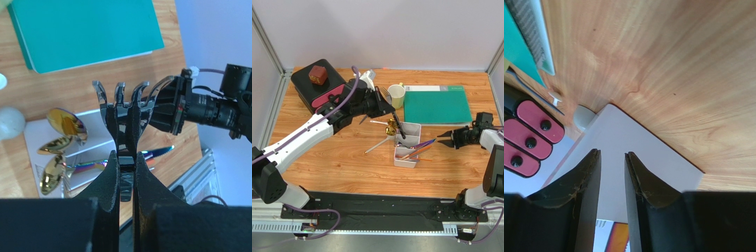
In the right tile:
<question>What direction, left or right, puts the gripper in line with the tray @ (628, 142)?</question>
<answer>Hmm, right.</answer>
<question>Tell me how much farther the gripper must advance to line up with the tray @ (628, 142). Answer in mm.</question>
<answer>Around 61 mm forward.</answer>
